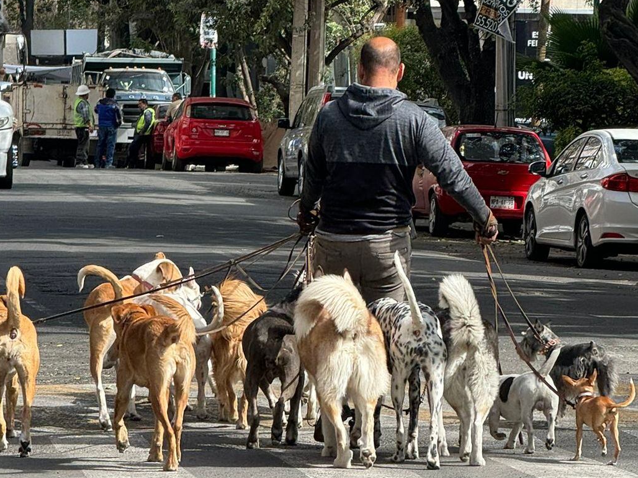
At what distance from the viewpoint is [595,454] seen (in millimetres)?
8693

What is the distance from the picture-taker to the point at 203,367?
9.48 m

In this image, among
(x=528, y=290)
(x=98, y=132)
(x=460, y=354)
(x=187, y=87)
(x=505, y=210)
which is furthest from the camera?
(x=187, y=87)

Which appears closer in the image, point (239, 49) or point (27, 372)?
point (27, 372)

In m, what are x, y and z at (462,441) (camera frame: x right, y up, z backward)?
(0.75, -1.06, -8.30)

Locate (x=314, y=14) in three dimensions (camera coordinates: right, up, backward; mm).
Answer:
(-133, 6449, -45611)

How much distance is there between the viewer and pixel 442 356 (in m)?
8.06

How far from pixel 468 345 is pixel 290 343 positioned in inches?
40.1

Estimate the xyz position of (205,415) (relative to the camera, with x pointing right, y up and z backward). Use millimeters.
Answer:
(-699, -1088, -9796)

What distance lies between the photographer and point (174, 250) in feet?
62.2

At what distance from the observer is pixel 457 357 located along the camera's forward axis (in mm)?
8137

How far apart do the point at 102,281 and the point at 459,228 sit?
32.3 ft

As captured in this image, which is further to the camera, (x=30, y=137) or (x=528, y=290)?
(x=30, y=137)

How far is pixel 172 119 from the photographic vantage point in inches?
1689

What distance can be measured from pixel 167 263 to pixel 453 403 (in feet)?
7.96

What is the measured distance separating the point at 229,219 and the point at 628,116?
892cm

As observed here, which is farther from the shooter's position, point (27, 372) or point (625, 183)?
point (625, 183)

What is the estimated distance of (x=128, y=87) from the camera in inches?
1941

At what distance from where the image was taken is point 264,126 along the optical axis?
158ft

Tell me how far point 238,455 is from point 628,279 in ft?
35.7

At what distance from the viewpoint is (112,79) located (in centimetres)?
4913

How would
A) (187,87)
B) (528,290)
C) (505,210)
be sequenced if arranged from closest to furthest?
(528,290) < (505,210) < (187,87)

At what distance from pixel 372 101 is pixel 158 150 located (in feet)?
122
